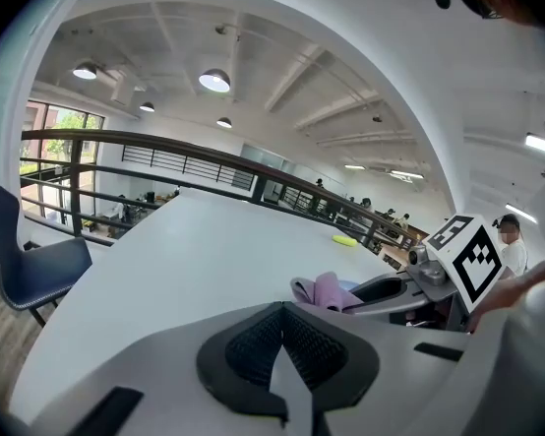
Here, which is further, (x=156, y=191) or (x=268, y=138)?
(x=268, y=138)

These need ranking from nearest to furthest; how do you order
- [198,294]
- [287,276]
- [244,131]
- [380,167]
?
[198,294] < [287,276] < [380,167] < [244,131]

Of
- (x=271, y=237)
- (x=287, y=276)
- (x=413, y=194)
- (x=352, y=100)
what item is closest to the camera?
(x=287, y=276)

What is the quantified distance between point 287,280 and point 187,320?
0.20 m

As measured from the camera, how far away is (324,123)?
4884 millimetres

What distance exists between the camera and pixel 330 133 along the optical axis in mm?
5377

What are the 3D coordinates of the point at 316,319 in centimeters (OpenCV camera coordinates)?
(2.5, 5.9, 7.3)

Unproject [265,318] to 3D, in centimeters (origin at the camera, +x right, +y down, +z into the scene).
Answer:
(-0.5, 6.4, 8.3)

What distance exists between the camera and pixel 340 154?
6642 mm

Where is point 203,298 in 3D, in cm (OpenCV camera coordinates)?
(-9.8, 11.1, 18.1)

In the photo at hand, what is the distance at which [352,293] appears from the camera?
173 mm

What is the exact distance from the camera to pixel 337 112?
12.218 feet

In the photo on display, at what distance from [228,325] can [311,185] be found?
1.06 meters

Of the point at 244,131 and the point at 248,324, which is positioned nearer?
the point at 248,324

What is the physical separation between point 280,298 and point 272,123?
711.6cm

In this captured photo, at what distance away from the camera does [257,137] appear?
6.02 m

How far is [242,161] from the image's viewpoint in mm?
865

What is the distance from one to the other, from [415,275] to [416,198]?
6351mm

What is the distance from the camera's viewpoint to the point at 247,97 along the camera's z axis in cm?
484.7

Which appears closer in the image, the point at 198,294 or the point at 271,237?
the point at 198,294

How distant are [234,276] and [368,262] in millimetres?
593

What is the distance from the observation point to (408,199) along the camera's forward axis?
4226 mm

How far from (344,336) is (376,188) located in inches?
270.34
